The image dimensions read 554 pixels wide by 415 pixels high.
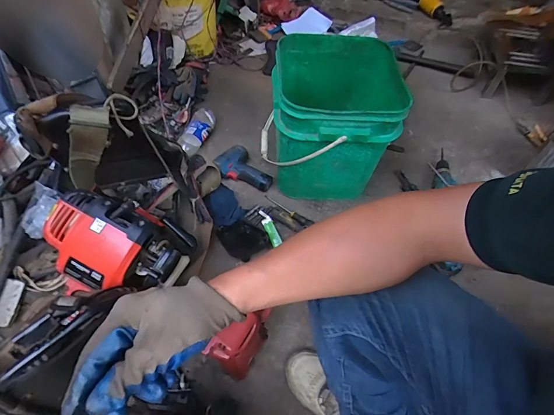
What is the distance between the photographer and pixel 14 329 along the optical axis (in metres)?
0.755

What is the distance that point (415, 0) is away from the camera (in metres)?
1.622

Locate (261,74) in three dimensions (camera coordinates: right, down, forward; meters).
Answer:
(-0.062, -0.534, 1.398)

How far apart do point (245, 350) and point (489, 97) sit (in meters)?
1.293

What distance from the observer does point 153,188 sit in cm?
96.9

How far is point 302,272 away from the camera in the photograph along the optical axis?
33.8cm

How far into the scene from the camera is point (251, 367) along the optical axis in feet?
2.485

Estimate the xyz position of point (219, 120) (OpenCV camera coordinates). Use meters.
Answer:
(-0.201, -0.305, 1.215)

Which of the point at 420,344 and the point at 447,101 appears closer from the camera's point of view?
the point at 420,344

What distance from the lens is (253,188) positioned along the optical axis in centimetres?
103.0

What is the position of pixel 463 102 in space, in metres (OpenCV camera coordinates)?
(0.708, -0.396, 1.315)

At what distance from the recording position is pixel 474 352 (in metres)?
0.400

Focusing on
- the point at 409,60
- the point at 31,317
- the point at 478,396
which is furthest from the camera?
the point at 409,60

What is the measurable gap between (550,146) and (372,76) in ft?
1.776

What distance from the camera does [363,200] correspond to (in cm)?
103.8

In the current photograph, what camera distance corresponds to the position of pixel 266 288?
0.330m

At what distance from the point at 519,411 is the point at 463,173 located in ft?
2.912

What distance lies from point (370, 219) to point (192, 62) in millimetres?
1171

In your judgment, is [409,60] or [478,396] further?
[409,60]

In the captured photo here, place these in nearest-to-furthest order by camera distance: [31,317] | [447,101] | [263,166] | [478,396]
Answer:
1. [478,396]
2. [31,317]
3. [263,166]
4. [447,101]

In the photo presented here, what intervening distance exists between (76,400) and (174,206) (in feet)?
2.178

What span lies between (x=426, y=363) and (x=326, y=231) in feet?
0.674
